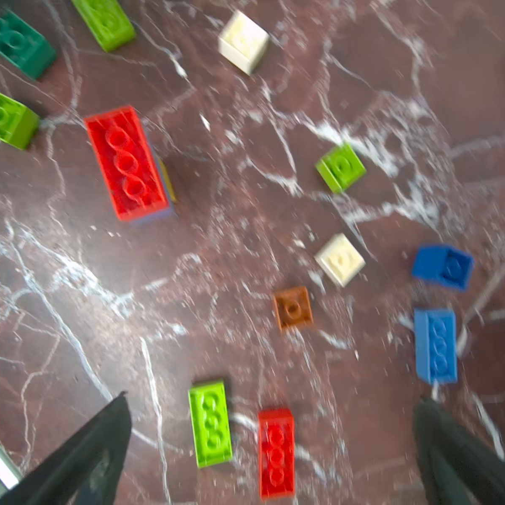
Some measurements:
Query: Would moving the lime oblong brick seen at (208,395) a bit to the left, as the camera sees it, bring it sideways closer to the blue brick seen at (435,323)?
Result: No
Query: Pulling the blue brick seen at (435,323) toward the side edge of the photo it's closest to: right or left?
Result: Right
